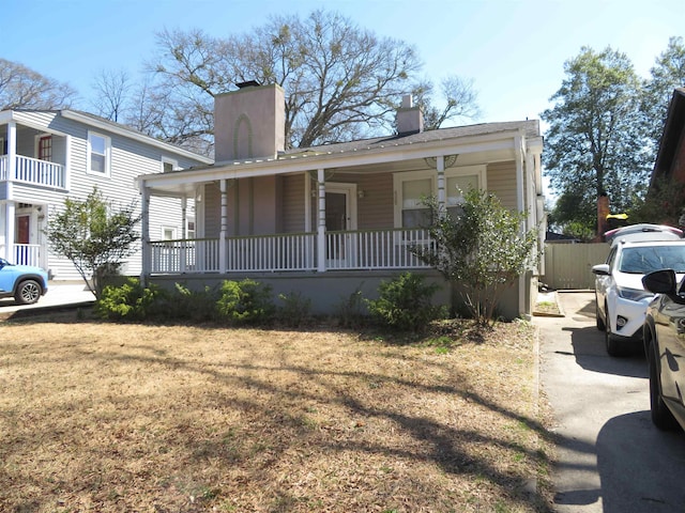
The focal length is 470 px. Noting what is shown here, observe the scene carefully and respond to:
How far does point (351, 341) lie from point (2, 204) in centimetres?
1419

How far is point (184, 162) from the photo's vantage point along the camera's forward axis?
22.0m

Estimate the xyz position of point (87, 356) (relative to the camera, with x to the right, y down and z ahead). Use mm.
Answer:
(-3392, 1330, 6184)

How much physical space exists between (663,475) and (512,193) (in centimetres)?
829

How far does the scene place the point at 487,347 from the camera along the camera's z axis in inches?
260

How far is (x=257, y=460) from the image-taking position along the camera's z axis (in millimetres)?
3102

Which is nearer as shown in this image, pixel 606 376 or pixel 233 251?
pixel 606 376

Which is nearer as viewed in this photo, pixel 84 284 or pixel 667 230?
pixel 667 230

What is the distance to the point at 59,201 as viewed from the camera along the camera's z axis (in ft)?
53.7

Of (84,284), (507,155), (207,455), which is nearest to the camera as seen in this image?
(207,455)

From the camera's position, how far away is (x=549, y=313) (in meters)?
10.0

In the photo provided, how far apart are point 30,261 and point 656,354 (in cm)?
1780

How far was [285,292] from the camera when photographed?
33.1 feet

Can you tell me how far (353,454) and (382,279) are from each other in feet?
19.6

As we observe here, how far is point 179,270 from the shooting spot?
452 inches

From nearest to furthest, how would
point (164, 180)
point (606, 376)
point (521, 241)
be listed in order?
point (606, 376)
point (521, 241)
point (164, 180)

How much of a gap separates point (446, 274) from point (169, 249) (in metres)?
7.21

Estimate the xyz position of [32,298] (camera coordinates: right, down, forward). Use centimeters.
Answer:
(-827, 113, 1242)

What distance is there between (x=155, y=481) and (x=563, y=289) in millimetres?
17074

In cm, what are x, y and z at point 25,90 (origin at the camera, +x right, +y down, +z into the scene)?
(-2081, -1091, 3052)

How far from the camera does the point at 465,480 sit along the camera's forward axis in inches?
113

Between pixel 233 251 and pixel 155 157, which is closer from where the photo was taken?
pixel 233 251

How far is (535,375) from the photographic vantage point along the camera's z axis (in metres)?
5.29
